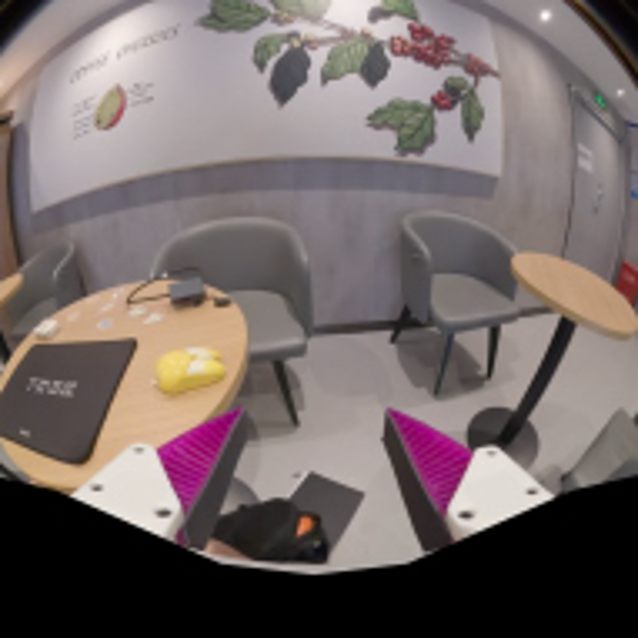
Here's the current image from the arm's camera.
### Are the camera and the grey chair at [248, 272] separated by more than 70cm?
yes

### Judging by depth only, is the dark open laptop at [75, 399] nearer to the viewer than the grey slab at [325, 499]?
yes

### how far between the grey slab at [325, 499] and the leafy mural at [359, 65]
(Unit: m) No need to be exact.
1.93m

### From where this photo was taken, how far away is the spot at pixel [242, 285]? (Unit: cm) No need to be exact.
133cm

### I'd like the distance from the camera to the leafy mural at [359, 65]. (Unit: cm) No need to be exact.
100cm

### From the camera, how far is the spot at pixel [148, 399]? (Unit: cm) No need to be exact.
32cm

